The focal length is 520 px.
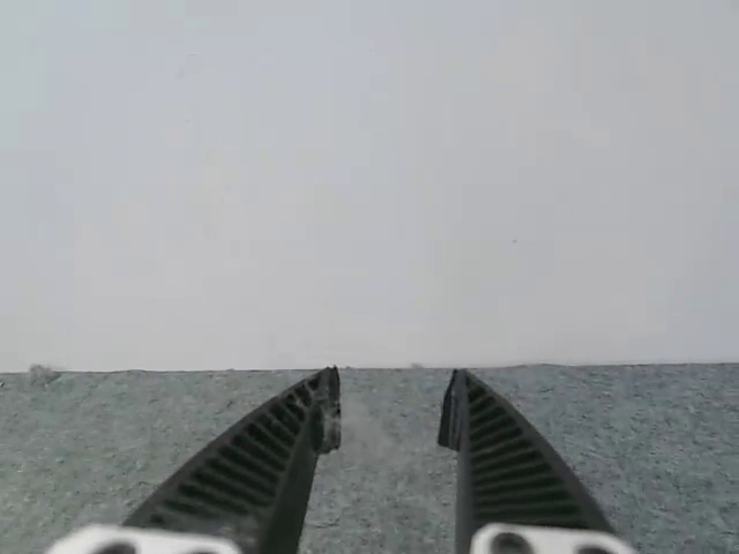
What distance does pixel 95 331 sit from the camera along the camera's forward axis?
527 mm

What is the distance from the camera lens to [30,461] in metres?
0.426

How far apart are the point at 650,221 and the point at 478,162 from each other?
0.487 feet

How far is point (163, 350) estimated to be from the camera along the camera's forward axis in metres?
0.528

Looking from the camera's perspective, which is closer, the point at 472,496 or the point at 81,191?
the point at 472,496

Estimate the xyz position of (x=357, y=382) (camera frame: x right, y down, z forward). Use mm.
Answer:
(-21, 98, 485)

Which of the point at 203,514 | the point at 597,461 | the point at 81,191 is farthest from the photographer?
the point at 81,191

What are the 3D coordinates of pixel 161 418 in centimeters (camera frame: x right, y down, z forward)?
(-19.4, 12.4, 46.2)

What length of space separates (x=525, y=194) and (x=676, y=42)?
0.478ft

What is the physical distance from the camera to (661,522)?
32.4 centimetres

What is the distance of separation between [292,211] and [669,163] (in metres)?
0.307

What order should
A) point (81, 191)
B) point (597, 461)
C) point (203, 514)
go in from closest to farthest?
point (203, 514) → point (597, 461) → point (81, 191)

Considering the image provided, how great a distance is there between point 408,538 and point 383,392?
15.2 cm

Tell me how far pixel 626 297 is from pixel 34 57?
0.535 meters

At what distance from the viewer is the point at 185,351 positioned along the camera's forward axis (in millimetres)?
526

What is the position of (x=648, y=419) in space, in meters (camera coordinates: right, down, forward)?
(0.207, 0.110, 0.404)

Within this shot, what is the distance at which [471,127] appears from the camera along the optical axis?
1.345 ft

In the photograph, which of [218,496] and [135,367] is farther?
[135,367]

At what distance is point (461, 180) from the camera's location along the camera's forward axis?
42.9 cm

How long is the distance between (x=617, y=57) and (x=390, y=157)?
180 millimetres

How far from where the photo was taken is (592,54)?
0.379m

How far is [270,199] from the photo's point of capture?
0.455 meters

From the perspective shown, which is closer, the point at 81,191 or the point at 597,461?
the point at 597,461
